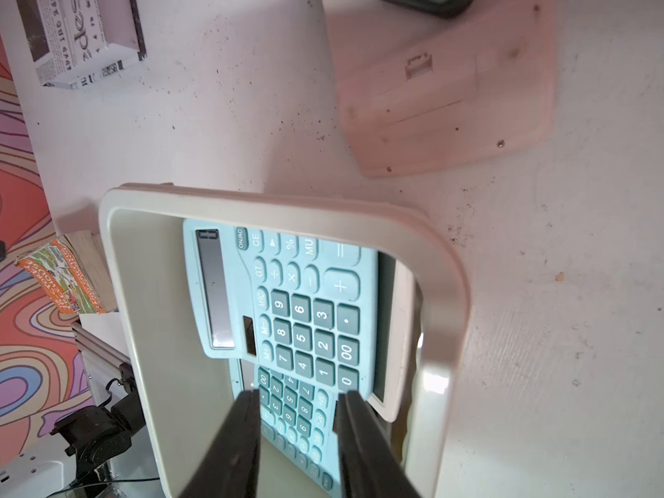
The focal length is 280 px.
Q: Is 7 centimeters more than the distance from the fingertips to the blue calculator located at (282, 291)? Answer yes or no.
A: no
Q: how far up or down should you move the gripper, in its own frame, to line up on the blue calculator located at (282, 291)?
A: down 3.0 centimeters
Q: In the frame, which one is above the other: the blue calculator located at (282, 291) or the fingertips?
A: the blue calculator located at (282, 291)
